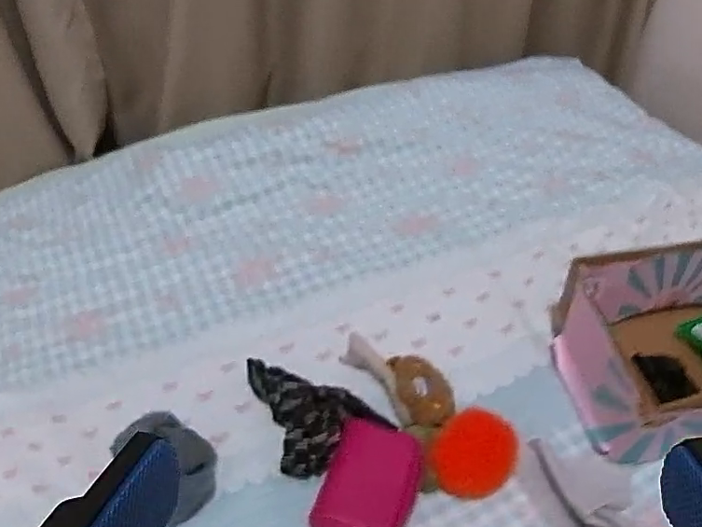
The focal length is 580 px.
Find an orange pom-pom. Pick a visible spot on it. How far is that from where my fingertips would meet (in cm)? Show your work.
Where the fingertips would meet: pixel (422, 428), depth: about 13.1 cm
Orange pom-pom: pixel (474, 441), depth: about 44.2 cm
Ahead = object depth - fingertip depth = 44.2 - 13.1 = 31.1 cm
Right of the fingertips: about 4.1 cm
Down from the fingertips: about 9.4 cm
Total distance = sqrt(ahead^2 + right^2 + down^2) = sqrt(31.1^2 + 4.1^2 + 9.4^2) = 32.7 cm
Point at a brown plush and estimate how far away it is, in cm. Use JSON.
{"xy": [419, 392], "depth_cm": 48.6}
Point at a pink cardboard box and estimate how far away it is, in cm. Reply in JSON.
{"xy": [595, 396], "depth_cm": 49.7}
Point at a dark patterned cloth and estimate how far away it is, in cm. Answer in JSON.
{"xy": [300, 415], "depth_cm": 46.0}
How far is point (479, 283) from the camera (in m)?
0.628
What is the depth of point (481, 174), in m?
0.754
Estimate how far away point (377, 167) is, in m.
0.738
